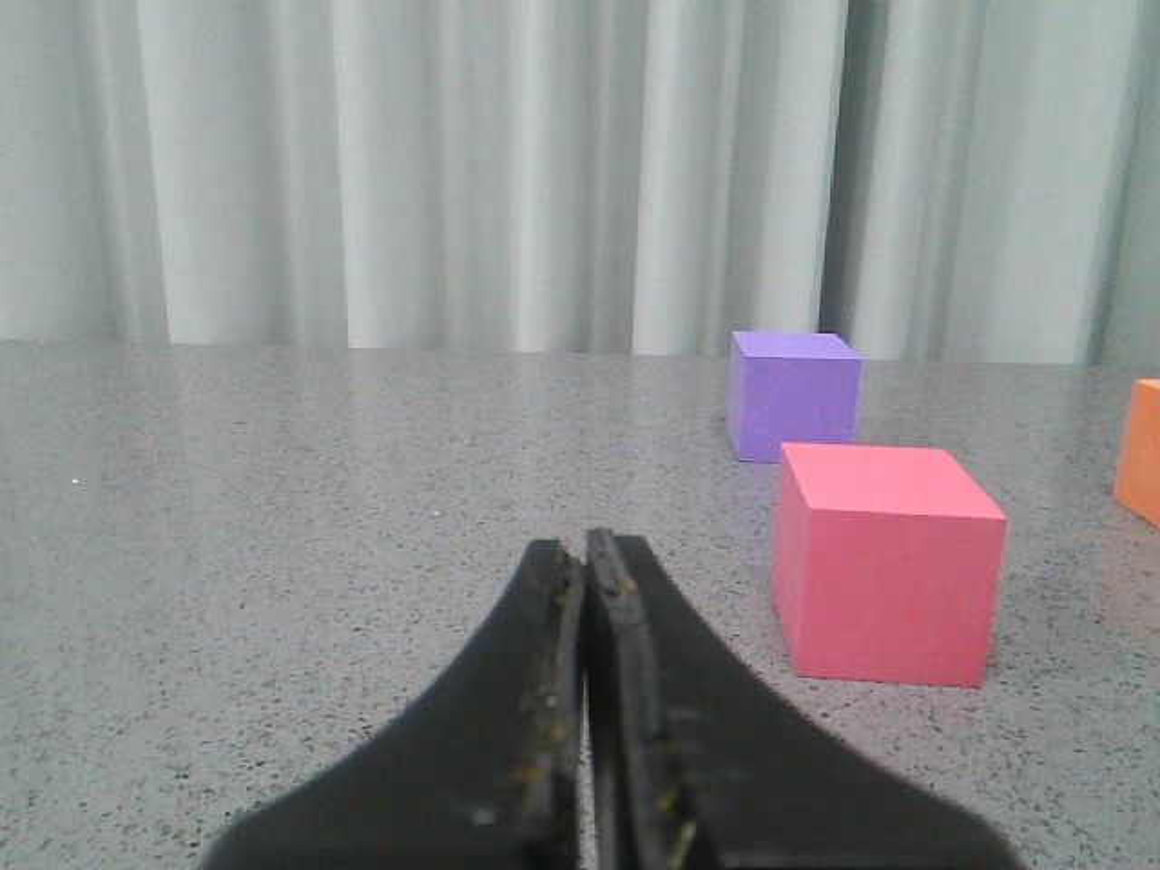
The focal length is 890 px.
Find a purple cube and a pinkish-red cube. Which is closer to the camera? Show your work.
Purple cube: pixel (794, 381), depth: about 47.0 cm
Pinkish-red cube: pixel (889, 535), depth: about 27.7 cm
Depths: 27.7 < 47.0
Answer: pinkish-red cube
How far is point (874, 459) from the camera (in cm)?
31.8
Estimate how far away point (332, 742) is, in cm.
26.0
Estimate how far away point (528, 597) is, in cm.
10.2
